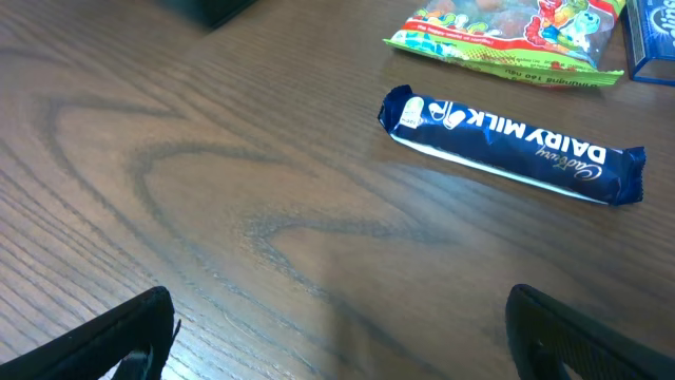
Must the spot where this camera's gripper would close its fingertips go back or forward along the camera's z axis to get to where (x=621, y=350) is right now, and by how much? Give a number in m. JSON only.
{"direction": "back", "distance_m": 0.033}

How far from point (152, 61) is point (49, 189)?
11.8 cm

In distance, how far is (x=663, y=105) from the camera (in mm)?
221

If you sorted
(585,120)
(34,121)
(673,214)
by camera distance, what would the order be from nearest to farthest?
(673,214)
(585,120)
(34,121)

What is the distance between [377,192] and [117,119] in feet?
0.623

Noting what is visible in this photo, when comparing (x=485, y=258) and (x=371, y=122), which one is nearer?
(x=485, y=258)

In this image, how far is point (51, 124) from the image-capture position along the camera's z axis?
9.56 inches

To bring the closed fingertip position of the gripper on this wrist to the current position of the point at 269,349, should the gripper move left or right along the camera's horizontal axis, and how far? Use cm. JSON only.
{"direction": "left", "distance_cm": 3.2}

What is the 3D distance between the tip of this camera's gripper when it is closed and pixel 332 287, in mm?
87

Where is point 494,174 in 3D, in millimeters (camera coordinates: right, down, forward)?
(96, -8, 205)

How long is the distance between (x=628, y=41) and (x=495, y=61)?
4.35 inches

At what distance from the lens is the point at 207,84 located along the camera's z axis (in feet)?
0.824

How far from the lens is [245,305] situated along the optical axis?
0.178 meters

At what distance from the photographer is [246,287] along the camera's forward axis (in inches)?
7.17

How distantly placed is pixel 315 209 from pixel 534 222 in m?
0.123

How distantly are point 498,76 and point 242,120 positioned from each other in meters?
0.182

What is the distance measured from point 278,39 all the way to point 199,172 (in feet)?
0.415

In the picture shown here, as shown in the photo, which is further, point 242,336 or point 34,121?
point 34,121

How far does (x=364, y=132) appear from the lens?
0.224 metres

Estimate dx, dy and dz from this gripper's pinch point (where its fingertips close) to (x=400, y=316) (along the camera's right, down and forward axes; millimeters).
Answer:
(33, 29, 77)

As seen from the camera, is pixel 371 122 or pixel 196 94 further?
pixel 196 94

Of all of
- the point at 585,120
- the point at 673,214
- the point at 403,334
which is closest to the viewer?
the point at 403,334

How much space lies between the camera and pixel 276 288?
0.181 metres

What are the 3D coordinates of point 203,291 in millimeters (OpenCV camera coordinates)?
(-70, 55, 183)

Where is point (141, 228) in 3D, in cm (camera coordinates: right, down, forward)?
(-11.4, 2.4, 20.2)

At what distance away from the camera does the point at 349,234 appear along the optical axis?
19.3 cm

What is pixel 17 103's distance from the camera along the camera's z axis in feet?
0.831
